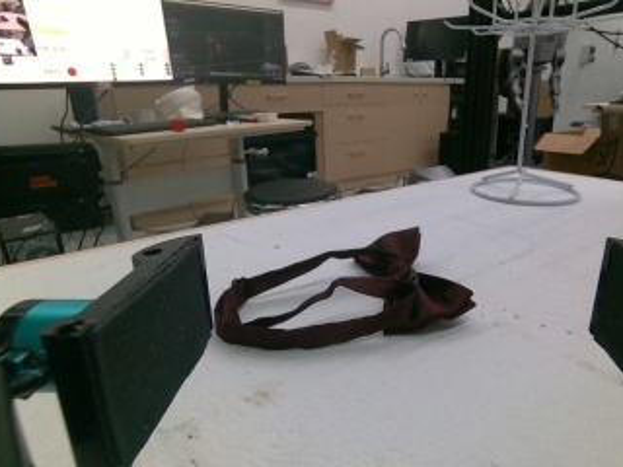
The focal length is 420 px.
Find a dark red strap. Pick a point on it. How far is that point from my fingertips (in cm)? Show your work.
Where the fingertips would meet: at (394, 261), depth ≈ 11.4 cm
Dark red strap: at (423, 296), depth ≈ 25.0 cm
Ahead = object depth − fingertip depth = 25.0 − 11.4 = 13.6 cm
Right of the fingertips ≈ 2.9 cm
Down from the fingertips ≈ 3.0 cm
Distance = √(ahead² + right² + down²) = √(13.6² + 2.9² + 3.0²) = 14.2 cm
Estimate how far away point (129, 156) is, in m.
1.969
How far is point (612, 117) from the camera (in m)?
2.148
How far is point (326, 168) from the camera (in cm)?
296.2
